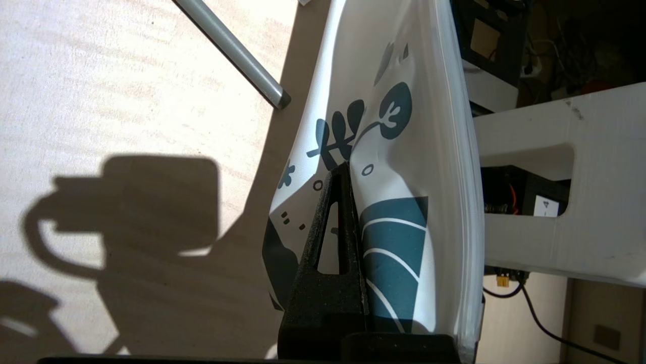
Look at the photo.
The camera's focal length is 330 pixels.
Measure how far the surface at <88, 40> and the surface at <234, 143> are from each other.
77 millimetres

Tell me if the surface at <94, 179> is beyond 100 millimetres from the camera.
yes

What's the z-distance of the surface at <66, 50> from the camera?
143 millimetres

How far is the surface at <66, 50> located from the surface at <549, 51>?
1799 millimetres

